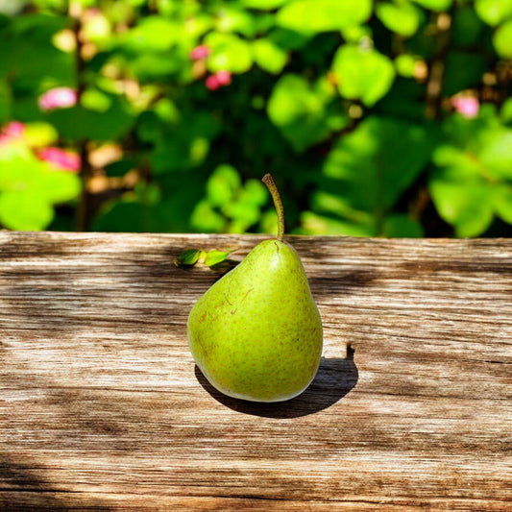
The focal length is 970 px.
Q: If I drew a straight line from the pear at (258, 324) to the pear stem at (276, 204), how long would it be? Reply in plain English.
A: That's roughly 6.5 centimeters.
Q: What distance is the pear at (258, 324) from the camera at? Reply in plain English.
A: Estimated at 46.0 centimeters.
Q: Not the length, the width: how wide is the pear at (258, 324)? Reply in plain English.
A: Somewhere near 6.3 centimeters.
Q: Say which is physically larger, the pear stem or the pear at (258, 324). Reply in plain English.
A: The pear, at its longest.
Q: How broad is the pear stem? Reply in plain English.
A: 0.4 centimeters, roughly.
